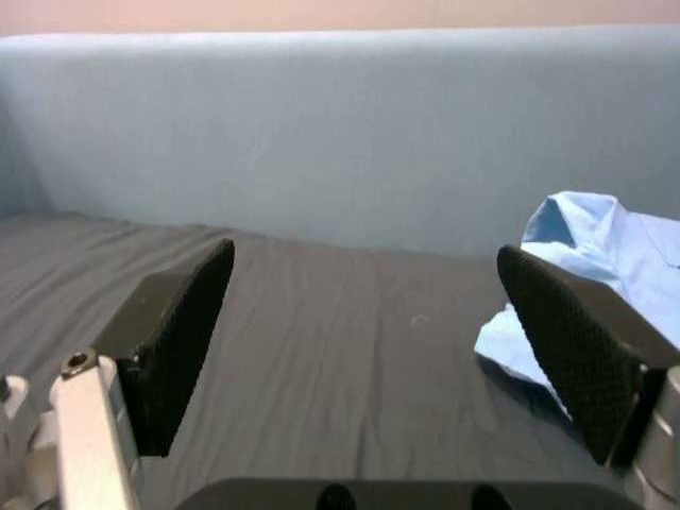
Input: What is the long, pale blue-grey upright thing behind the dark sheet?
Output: It looks like a padded headboard or backrest.
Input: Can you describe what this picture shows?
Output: Two black gripper fingers reach over a dark grey sheet, with a crumpled light blue cloth item on the right and a padded blue-grey backrest behind.
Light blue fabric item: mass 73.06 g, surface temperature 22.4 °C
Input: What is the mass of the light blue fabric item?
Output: The light blue fabric item has a mass of 73.06 g.
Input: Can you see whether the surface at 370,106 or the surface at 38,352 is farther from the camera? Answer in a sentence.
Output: That would be the surface at 370,106.
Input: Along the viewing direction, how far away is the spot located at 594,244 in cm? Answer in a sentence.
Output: The depth is 45.2 cm.
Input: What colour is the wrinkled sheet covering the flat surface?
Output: Dark grey
